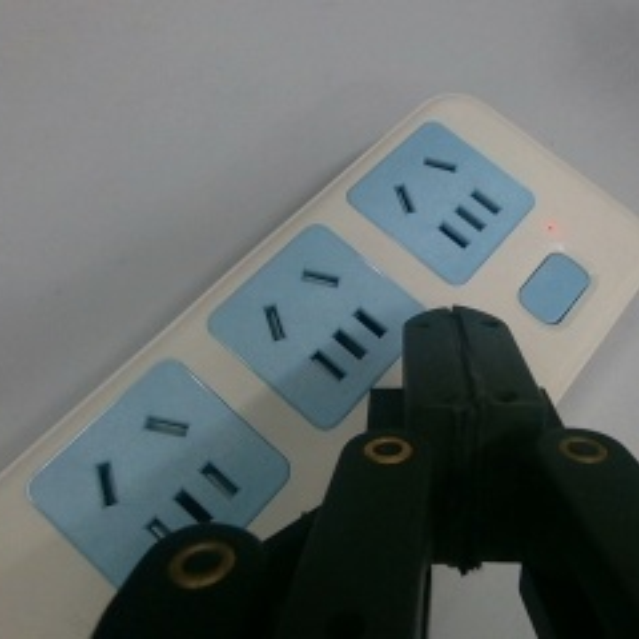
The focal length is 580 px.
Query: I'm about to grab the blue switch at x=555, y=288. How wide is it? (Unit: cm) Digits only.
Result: 1.1
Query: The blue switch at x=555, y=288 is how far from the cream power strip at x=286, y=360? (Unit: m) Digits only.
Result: 0.062
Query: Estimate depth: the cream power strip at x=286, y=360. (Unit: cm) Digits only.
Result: 11.5
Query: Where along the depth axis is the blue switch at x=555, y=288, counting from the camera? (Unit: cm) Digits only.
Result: 13.2
